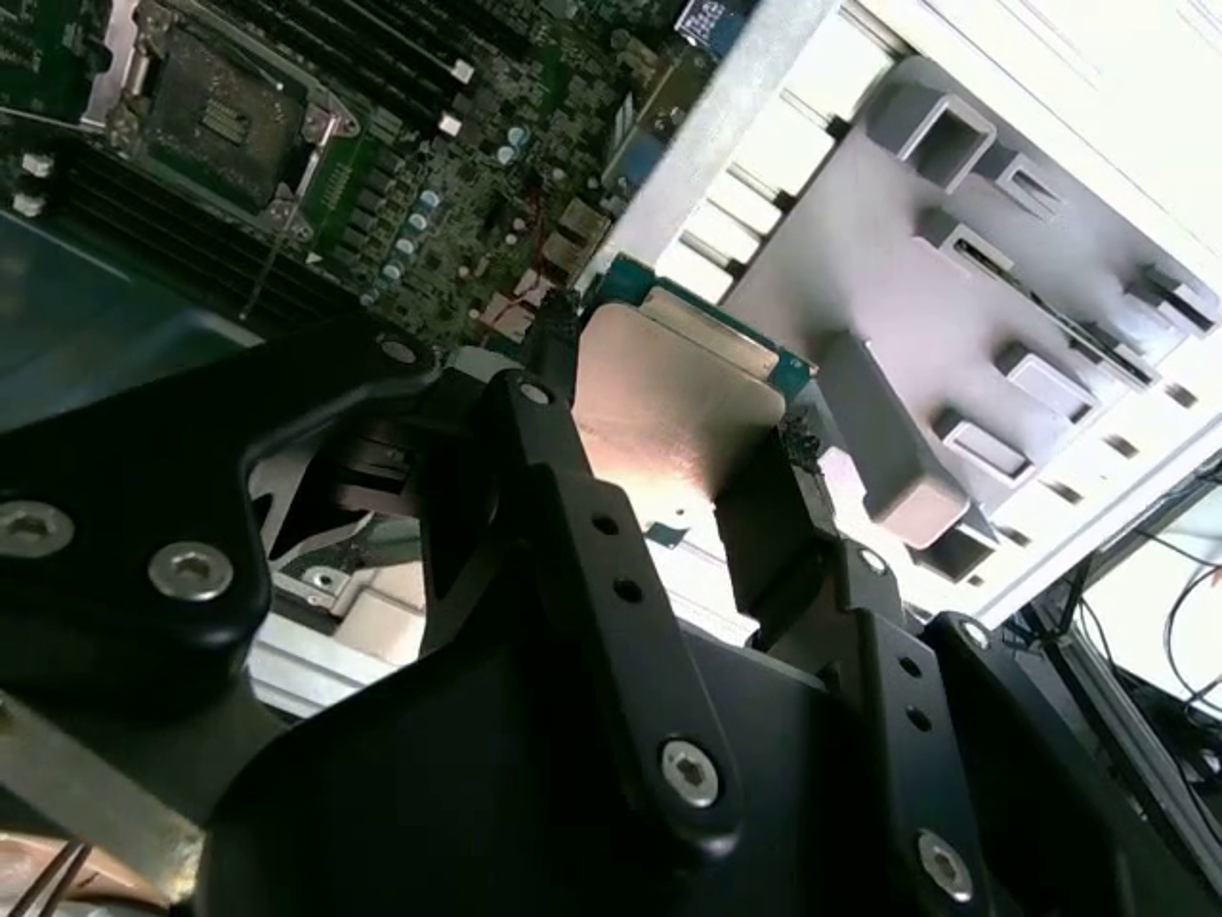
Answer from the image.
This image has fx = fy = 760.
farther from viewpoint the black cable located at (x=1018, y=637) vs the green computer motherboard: The black cable
